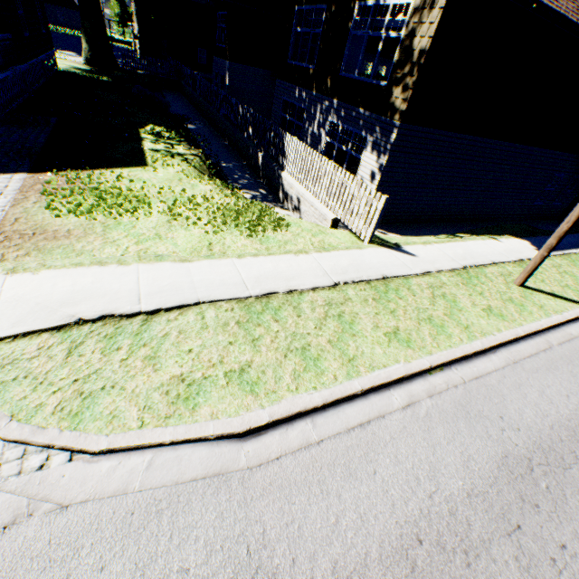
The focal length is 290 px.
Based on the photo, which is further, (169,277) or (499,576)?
(169,277)

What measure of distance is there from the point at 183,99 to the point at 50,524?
101 feet

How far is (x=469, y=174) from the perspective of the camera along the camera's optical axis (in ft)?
39.0

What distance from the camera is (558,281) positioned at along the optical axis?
782cm

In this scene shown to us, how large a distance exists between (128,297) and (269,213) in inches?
174

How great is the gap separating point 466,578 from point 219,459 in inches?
98.3

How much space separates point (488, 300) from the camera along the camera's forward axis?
632 cm

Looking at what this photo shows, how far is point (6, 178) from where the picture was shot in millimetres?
6648

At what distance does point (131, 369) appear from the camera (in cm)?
345

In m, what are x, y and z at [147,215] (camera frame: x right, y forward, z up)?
(-3.21, 6.57, 1.67)

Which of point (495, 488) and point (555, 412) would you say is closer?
point (495, 488)

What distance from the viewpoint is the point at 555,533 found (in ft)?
9.98

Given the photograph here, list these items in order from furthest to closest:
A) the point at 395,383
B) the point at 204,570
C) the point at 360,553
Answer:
the point at 395,383 > the point at 360,553 > the point at 204,570

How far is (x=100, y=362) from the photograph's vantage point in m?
3.45

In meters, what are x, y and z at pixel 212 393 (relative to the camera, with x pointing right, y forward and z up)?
(-0.91, 3.41, -1.22)

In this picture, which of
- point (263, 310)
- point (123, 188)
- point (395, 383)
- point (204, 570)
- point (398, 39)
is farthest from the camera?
point (398, 39)

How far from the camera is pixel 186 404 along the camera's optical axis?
10.6ft

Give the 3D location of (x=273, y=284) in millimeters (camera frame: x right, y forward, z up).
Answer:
(-290, 5301, 91)

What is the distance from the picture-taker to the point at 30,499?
2439 mm

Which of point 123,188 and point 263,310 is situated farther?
point 123,188

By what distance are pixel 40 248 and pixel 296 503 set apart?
5614mm

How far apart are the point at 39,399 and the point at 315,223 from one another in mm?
7939

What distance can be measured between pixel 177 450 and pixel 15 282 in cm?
352
